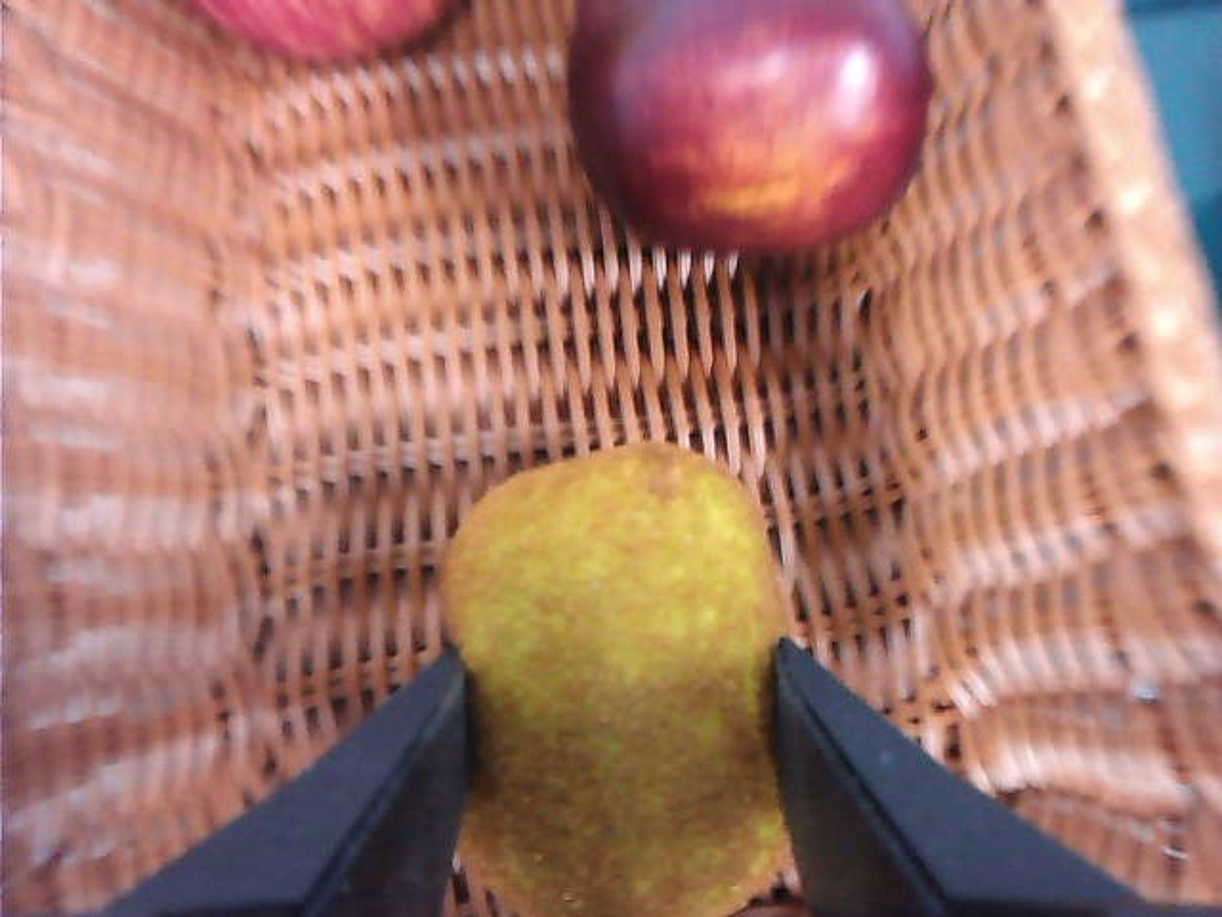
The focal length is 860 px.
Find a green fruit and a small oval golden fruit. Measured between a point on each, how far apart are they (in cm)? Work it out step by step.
Green fruit: pixel (608, 583), depth ≈ 10.9 cm
Small oval golden fruit: pixel (745, 125), depth ≈ 13.9 cm
Difference across the image ≈ 7.2 cm
Depth difference = 13.9 − 10.9 = 3.0 cm
Distance = √(difference across the image² + depth difference²) = √(7.2² + 3.0²) = 7.8 cm
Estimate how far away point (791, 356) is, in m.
0.19
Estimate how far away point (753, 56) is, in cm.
13.7
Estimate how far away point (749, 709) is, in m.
0.11
